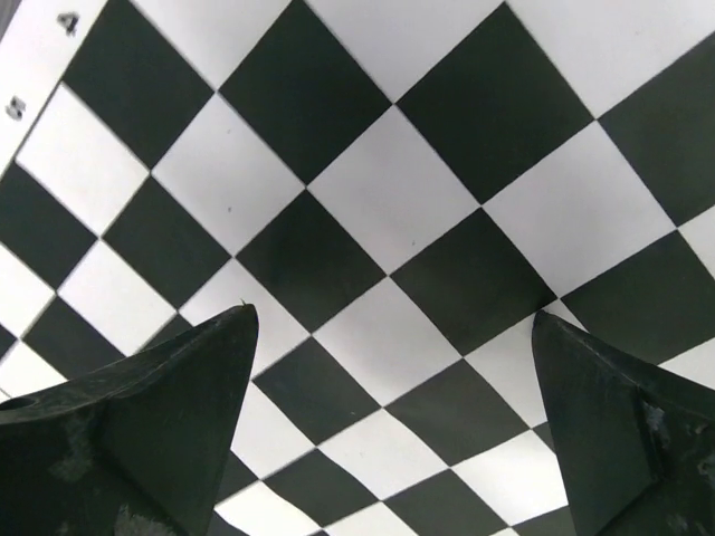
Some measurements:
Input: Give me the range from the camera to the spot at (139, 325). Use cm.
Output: About 19.3 cm from the camera.
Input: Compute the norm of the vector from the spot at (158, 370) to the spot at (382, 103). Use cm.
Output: That's roughly 8.7 cm.
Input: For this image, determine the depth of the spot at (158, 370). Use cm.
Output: The spot at (158, 370) sits about 9.9 cm away.
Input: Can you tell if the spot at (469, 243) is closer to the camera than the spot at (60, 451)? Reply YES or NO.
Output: NO.
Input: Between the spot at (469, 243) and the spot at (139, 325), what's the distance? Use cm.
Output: It's about 13.1 cm.
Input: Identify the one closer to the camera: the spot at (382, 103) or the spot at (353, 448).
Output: The spot at (382, 103) is closer to the camera.
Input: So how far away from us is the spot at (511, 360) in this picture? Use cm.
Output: Estimated at 15.4 cm.
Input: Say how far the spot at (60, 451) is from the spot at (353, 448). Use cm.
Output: Straight line: 13.3 cm.
